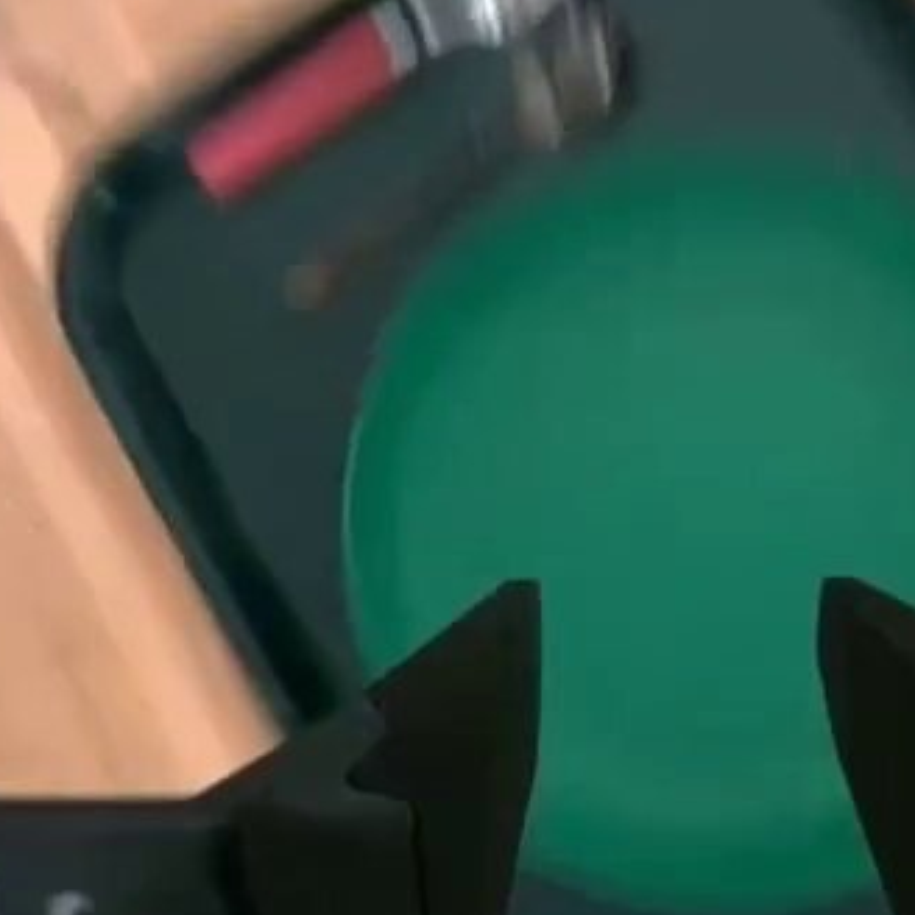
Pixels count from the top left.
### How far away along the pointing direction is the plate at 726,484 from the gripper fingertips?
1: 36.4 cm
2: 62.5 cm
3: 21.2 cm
3

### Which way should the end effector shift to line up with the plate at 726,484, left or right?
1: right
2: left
1

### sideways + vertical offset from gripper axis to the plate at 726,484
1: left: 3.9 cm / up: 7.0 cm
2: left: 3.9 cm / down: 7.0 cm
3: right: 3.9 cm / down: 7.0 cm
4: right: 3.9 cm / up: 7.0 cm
3

